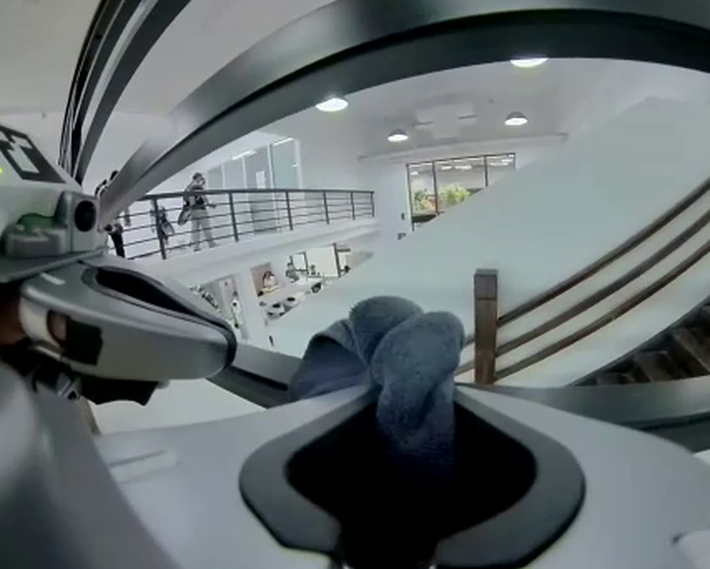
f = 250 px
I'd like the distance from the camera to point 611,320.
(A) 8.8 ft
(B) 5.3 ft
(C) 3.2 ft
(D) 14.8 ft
(C) 3.2 ft
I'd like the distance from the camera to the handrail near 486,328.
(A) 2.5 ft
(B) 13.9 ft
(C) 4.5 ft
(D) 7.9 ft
(C) 4.5 ft
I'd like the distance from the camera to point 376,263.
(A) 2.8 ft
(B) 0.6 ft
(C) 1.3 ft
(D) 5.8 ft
(D) 5.8 ft
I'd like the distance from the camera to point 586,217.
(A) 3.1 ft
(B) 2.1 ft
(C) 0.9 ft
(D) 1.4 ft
(A) 3.1 ft
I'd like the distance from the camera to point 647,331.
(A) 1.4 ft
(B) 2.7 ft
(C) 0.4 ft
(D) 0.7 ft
(B) 2.7 ft
